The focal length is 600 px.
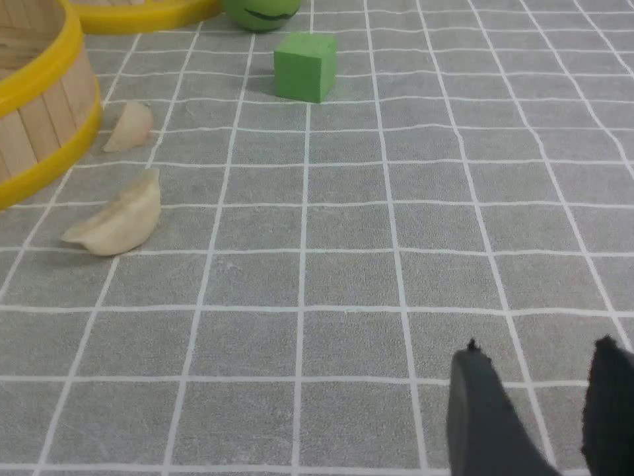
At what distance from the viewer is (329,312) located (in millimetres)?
284

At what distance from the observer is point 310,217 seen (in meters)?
0.338

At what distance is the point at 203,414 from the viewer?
0.242m

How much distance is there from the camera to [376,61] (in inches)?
19.07

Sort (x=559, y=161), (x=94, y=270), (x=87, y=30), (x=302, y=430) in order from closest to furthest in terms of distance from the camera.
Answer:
(x=302, y=430)
(x=94, y=270)
(x=559, y=161)
(x=87, y=30)

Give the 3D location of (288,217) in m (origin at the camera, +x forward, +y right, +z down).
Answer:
(0.338, -0.016, -0.012)

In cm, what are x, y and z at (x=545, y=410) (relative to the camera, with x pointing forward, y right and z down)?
(24.5, 9.1, 6.9)

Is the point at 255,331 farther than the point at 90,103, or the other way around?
the point at 90,103

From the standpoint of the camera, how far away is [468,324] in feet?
0.912

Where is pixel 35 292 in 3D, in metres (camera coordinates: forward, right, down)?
(0.294, -0.140, 0.027)

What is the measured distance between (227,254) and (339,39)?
278 millimetres

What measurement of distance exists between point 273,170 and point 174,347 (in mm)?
145

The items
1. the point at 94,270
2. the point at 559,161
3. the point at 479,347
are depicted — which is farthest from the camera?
the point at 559,161

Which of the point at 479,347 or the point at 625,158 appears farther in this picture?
the point at 625,158

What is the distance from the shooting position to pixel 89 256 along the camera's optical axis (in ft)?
1.028

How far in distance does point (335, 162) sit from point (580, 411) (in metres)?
0.201

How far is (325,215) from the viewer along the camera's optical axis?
13.36 inches

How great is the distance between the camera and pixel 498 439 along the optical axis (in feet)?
0.270

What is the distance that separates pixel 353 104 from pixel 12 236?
0.796 feet

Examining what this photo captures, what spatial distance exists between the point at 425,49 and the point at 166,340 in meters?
0.344

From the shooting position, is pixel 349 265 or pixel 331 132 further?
pixel 331 132

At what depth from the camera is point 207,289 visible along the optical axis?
0.295m

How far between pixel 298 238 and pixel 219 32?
11.00 inches
